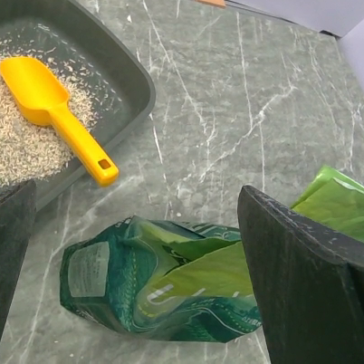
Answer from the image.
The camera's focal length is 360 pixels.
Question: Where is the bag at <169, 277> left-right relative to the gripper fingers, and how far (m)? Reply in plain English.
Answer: Just about 0.018m to the right.

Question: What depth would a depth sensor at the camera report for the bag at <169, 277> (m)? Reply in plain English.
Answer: I'd estimate 0.215m.

